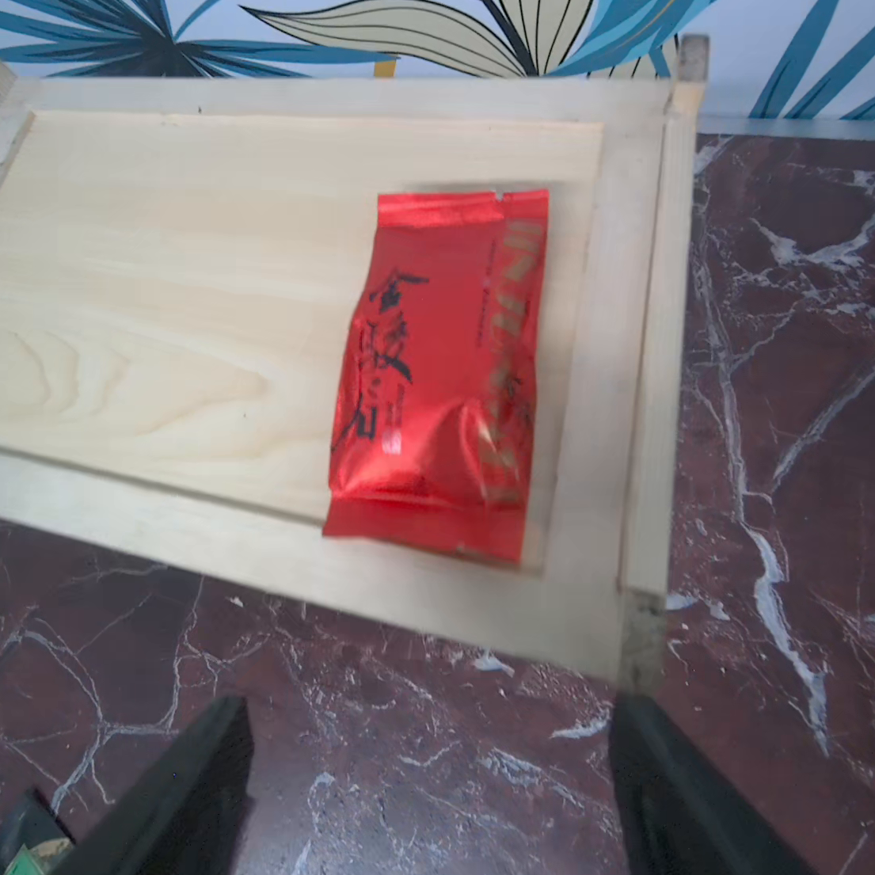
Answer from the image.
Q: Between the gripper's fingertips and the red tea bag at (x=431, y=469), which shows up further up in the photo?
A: the red tea bag at (x=431, y=469)
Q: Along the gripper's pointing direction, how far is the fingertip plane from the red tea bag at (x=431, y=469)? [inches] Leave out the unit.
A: 2.3
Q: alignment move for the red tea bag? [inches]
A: right: 0.0, up: 0.5
